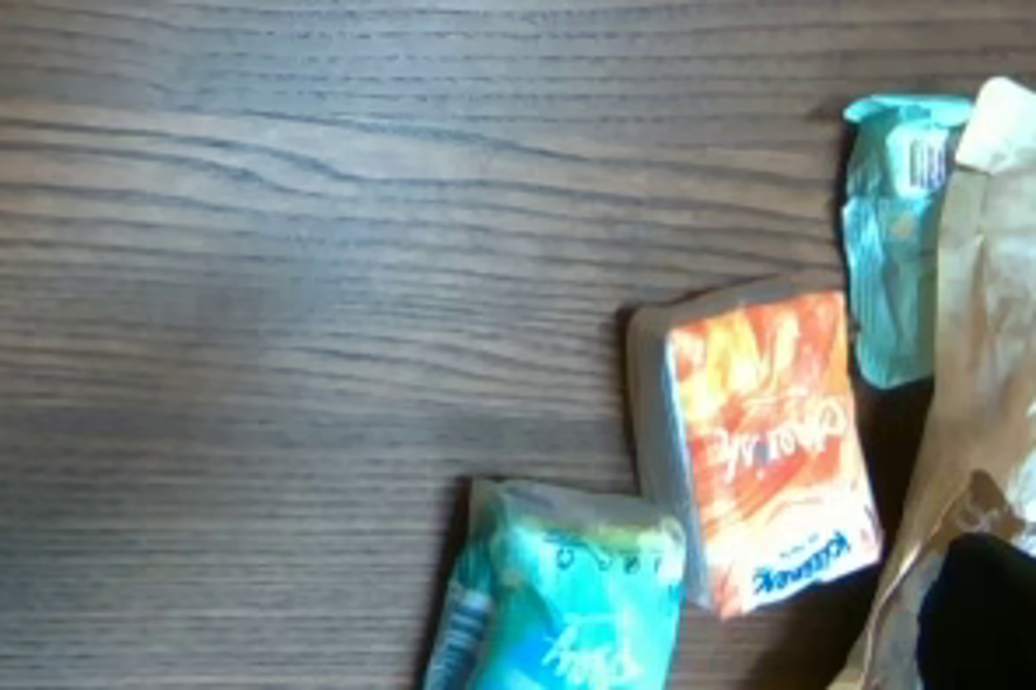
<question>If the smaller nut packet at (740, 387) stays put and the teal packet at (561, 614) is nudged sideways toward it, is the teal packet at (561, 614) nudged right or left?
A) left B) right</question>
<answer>B) right</answer>
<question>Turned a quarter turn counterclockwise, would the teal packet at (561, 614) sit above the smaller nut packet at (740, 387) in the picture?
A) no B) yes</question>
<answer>A) no</answer>
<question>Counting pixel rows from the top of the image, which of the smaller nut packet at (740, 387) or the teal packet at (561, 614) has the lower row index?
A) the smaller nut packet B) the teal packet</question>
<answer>A) the smaller nut packet</answer>
